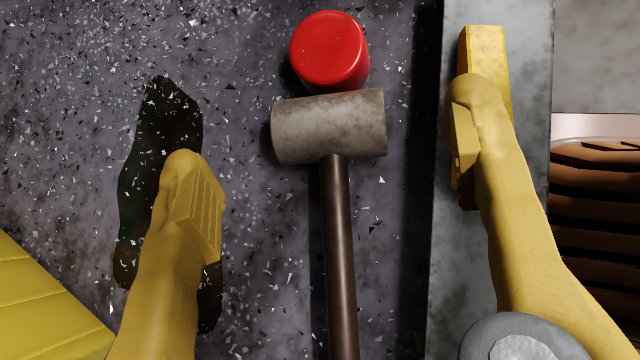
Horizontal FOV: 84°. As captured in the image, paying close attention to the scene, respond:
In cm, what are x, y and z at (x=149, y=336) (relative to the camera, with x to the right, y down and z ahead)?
(-3.7, 3.4, 7.7)

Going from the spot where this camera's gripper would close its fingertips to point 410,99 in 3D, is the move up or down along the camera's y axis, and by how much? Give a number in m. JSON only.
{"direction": "up", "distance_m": 0.059}

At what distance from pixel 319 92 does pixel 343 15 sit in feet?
0.209

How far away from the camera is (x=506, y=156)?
89mm

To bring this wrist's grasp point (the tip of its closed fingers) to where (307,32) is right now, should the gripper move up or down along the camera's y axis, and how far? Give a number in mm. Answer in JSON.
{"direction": "up", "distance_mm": 108}

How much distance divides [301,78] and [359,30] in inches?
2.34

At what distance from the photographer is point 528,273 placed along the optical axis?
0.208 ft

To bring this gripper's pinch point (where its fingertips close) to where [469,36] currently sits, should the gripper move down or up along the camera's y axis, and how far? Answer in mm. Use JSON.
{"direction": "up", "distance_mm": 89}

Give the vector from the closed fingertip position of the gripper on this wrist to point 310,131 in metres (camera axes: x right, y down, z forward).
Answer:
(-0.009, -0.025, 0.140)

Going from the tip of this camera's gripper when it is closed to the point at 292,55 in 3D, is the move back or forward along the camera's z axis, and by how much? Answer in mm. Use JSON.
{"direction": "forward", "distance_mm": 158}

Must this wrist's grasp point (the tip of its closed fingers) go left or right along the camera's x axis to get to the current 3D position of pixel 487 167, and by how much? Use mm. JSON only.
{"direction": "right", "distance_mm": 40}

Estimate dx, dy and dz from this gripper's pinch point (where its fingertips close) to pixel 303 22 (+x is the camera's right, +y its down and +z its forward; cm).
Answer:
(-1.5, -11.7, 15.8)

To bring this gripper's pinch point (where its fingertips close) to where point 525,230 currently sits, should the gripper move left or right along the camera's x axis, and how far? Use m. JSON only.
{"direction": "right", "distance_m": 0.039}

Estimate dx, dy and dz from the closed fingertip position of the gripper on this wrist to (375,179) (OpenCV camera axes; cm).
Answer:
(4.8, 1.2, 18.2)

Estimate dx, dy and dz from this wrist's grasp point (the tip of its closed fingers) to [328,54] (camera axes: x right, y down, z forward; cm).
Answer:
(0.5, -8.8, 15.2)

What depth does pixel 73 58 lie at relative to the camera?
395 mm

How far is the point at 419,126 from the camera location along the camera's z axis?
12.30 inches

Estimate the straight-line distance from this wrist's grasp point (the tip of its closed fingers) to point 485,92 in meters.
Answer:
0.057

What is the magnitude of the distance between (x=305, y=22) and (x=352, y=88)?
66mm

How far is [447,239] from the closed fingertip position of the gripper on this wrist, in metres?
0.167
